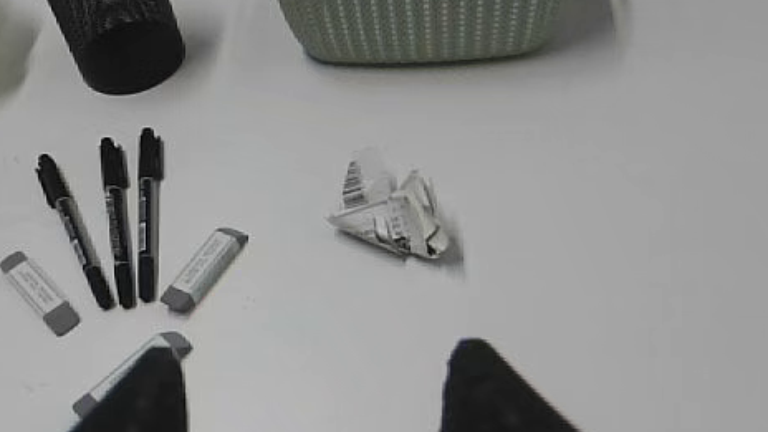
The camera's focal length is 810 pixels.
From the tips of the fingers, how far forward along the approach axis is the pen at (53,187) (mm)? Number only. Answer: 363
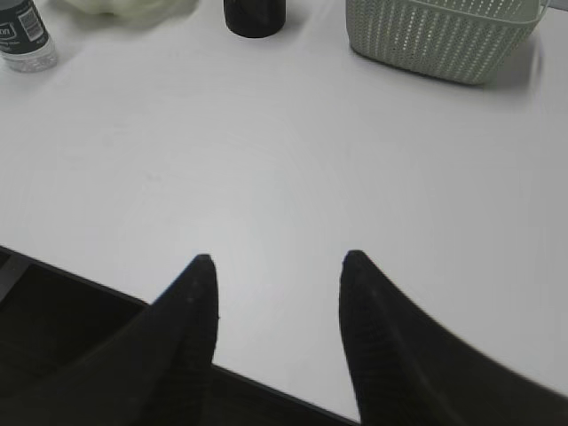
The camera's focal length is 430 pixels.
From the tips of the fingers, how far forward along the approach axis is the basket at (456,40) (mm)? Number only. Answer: 355
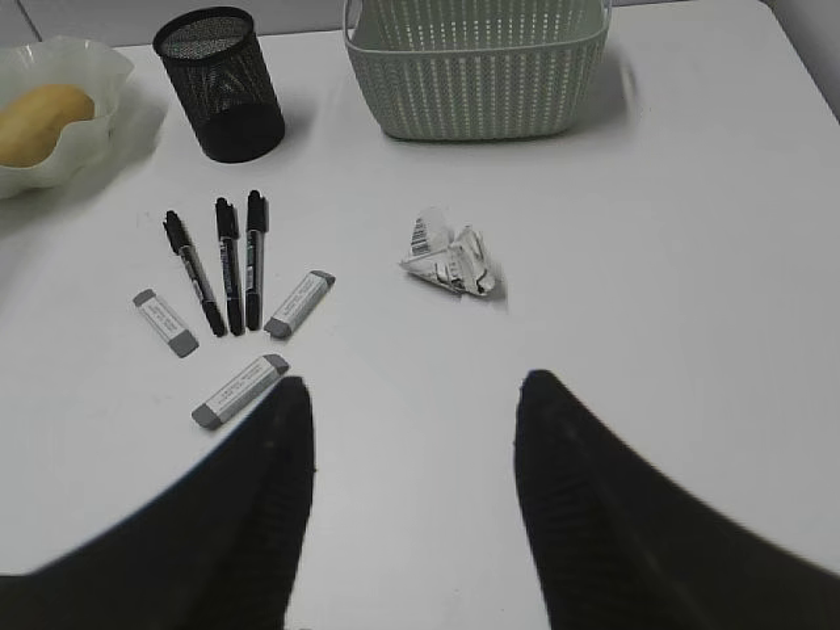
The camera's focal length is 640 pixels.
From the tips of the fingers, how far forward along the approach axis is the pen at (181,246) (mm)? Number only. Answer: 352
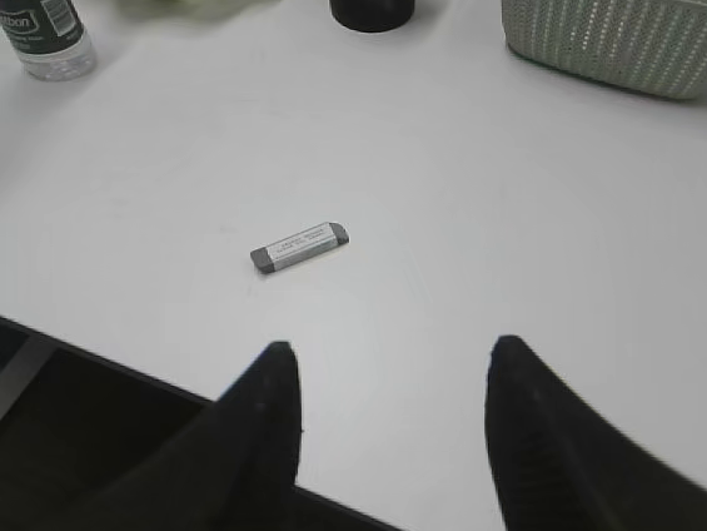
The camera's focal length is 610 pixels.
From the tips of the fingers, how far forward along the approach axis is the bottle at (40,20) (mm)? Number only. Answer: 375
